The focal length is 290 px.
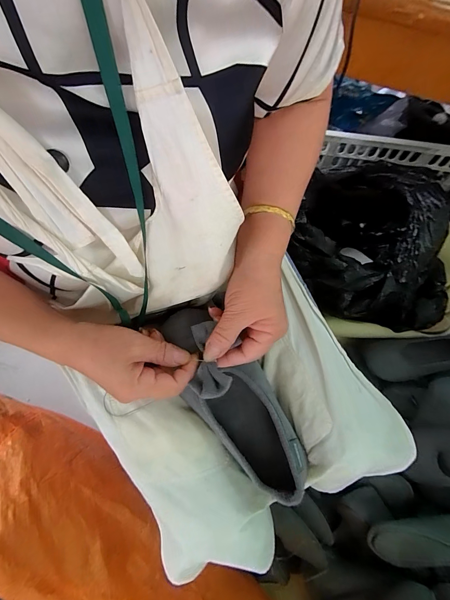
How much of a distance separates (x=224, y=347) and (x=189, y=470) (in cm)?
14.1

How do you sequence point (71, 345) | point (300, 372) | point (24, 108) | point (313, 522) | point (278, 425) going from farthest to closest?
point (313, 522) > point (300, 372) > point (278, 425) > point (71, 345) > point (24, 108)

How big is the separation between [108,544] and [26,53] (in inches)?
22.50

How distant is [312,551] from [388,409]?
15.54 inches

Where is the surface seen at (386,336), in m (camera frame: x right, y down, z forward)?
(0.394, 0.090, 0.733)

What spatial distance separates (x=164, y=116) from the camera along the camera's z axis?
16.7 cm

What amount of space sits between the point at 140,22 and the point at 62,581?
578mm

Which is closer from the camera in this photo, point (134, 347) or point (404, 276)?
point (134, 347)

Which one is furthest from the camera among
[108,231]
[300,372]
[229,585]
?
[229,585]

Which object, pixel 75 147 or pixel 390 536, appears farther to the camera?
pixel 390 536

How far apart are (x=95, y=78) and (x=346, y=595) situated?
2.878 ft

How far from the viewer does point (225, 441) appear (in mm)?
310

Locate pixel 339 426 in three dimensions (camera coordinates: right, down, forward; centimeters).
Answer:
(12.7, 14.1, 33.0)

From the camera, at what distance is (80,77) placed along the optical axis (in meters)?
0.15

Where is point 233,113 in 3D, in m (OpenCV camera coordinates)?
(0.005, -0.130, 0.202)

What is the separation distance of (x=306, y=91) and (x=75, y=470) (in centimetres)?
62.8

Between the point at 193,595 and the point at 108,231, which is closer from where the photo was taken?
the point at 108,231

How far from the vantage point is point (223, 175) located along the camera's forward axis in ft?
0.67

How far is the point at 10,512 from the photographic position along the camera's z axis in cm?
38.3

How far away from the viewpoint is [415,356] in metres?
0.71

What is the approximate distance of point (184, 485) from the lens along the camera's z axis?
303 millimetres

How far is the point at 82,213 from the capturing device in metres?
0.20

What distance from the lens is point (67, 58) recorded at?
0.14 m
